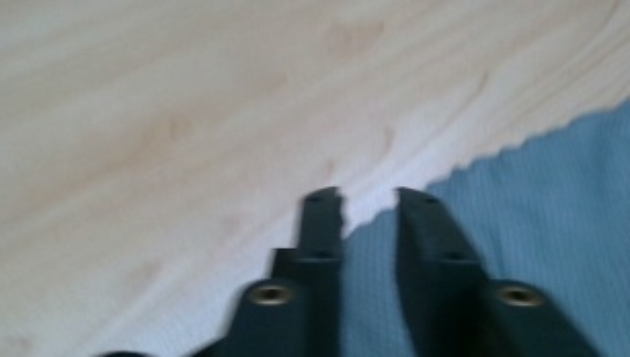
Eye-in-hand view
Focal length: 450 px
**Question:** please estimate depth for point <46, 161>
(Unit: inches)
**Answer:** Maybe 8.0 inches.

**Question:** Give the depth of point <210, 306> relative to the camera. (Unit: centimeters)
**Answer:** Around 16.4 centimeters.

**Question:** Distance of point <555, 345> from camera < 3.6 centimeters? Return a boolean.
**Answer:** False

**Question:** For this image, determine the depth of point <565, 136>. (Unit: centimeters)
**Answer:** I'd estimate 20.6 centimeters.

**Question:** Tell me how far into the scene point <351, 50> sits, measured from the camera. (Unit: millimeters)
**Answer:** 243 millimeters or so.

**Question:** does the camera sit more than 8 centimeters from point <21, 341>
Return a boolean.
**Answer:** True

